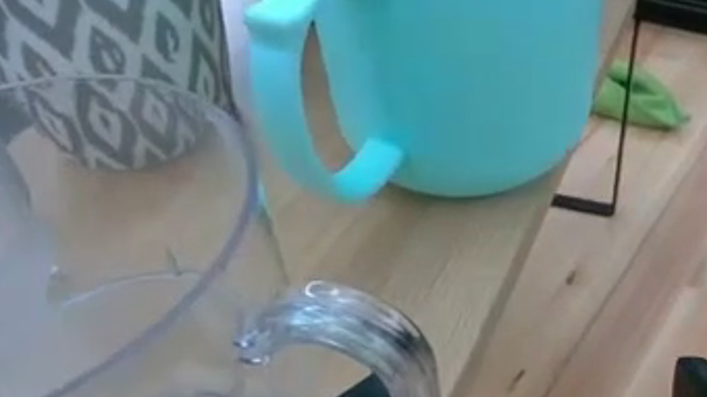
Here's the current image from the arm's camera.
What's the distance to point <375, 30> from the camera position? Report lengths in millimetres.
183
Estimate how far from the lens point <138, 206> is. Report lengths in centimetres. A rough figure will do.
24
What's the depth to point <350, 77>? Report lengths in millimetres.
200
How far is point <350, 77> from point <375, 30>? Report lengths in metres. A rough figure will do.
0.02
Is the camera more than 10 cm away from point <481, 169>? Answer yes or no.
Yes
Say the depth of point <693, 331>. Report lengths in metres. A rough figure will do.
0.33
